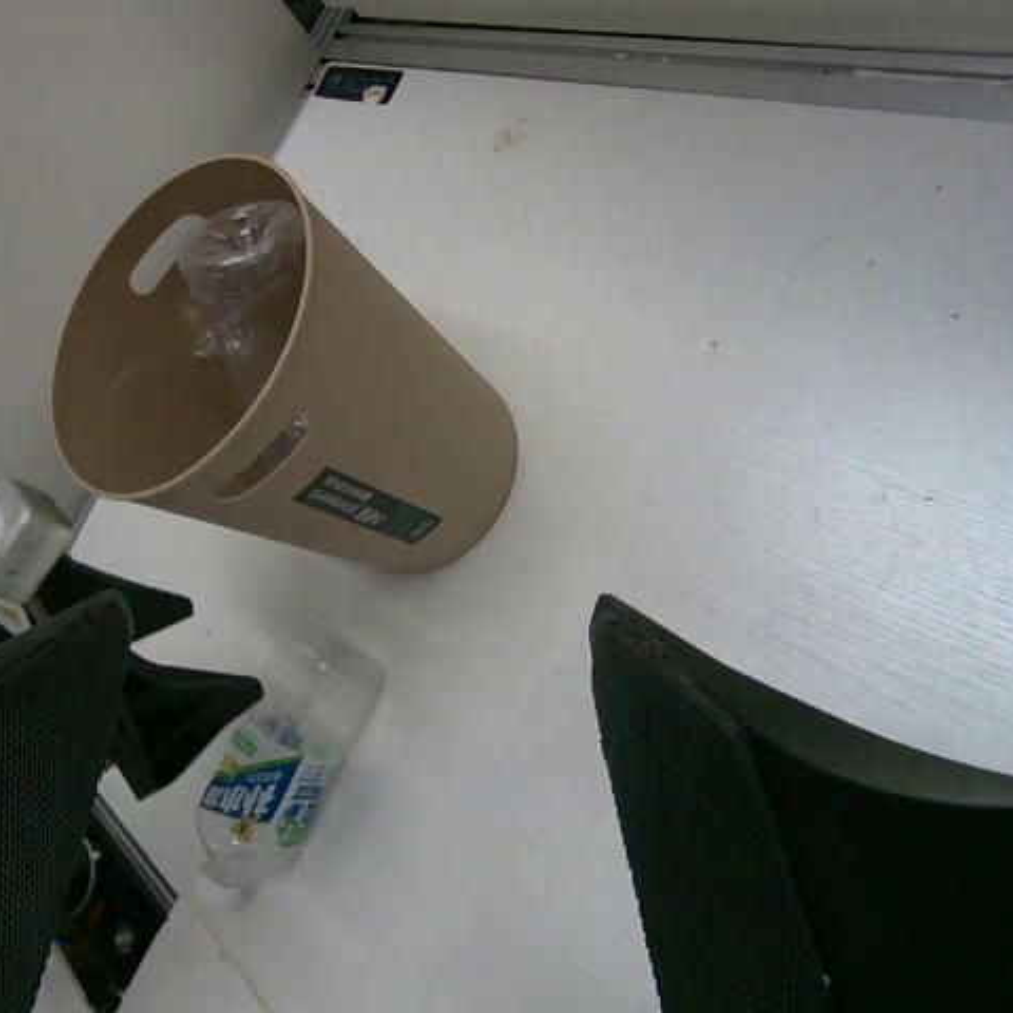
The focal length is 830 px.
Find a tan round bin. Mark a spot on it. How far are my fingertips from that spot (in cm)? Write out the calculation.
Where the fingertips would meet: pixel (357, 611), depth ≈ 14.9 cm
Tan round bin: pixel (393, 423), depth ≈ 44.0 cm
Ahead = object depth - fingertip depth = 44.0 - 14.9 = 29.1 cm
Right of the fingertips ≈ 0.7 cm
Down from the fingertips ≈ -6.7 cm
Straight-line distance = sqrt(ahead^2 + right^2 + down^2) = sqrt(29.1^2 + 0.7^2 + (-6.7)^2) = 29.9 cm
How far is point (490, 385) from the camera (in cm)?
57.4
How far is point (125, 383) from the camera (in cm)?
50.6
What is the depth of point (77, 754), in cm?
12.4
